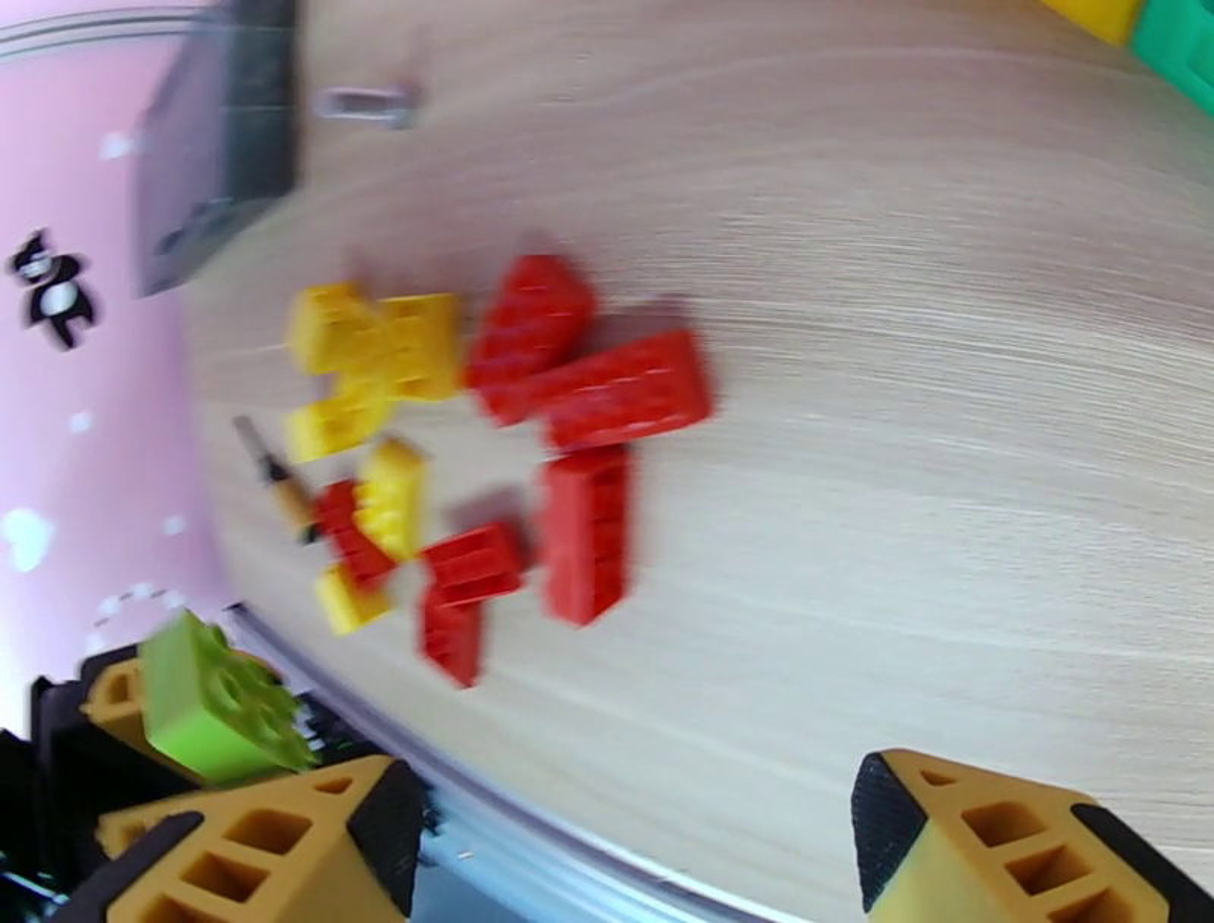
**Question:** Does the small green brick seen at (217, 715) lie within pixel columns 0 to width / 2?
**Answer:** yes

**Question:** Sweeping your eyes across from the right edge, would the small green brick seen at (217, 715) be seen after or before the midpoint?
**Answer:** after

